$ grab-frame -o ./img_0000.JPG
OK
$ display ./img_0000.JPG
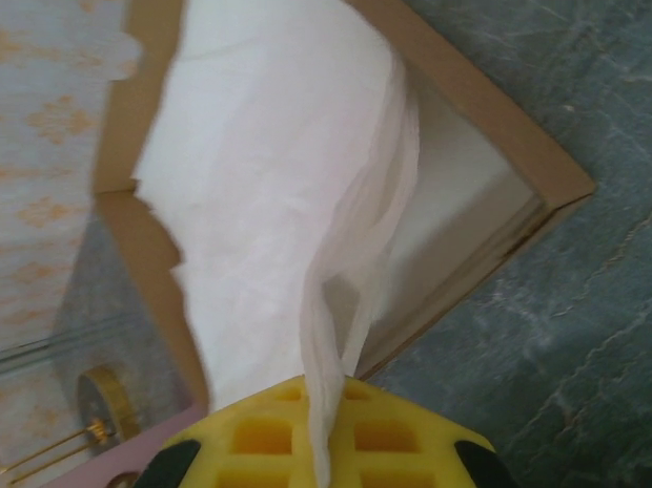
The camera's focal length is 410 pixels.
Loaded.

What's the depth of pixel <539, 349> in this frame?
16.1 cm
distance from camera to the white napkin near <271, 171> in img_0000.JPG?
20.4 cm
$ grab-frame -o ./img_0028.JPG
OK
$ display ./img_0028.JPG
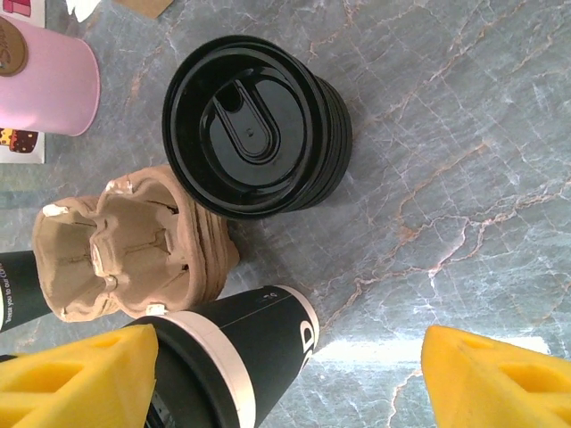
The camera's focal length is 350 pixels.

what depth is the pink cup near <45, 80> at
32.2 cm
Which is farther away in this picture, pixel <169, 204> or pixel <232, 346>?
pixel <169, 204>
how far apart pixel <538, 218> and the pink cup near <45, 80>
40.4 cm
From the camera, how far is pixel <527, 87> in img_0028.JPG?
17.7 cm
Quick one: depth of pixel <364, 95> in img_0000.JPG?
16.8 cm
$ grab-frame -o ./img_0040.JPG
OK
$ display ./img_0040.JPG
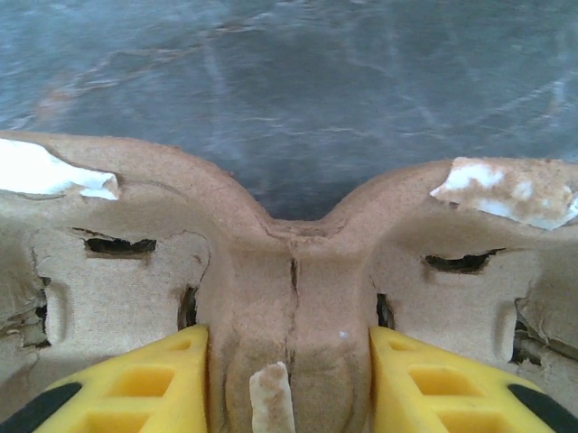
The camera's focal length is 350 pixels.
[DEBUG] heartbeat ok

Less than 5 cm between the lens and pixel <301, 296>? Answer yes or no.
no
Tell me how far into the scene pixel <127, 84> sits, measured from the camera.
13.3 cm
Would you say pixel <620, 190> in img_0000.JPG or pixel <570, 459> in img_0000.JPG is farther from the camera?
pixel <570, 459> in img_0000.JPG
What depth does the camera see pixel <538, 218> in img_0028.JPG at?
18.0 cm
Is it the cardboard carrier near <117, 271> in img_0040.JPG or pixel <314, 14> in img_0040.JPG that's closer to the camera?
the cardboard carrier near <117, 271> in img_0040.JPG
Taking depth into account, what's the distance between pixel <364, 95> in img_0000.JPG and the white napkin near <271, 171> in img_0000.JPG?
6.1 cm
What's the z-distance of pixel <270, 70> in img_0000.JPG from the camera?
19.5 cm
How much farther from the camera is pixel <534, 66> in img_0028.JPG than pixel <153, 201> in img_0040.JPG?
10.0 cm
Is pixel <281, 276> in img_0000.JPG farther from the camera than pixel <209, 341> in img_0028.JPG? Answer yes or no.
yes
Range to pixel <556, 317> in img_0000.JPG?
15.5 cm
